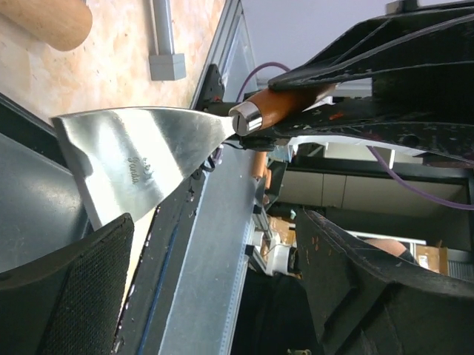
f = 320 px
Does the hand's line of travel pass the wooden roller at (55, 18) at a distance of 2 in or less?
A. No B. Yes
A
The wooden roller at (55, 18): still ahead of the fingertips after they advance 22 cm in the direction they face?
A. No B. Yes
A
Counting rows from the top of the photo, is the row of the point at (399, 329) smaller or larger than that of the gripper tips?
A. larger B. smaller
A
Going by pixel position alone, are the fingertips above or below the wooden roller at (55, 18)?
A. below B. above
A
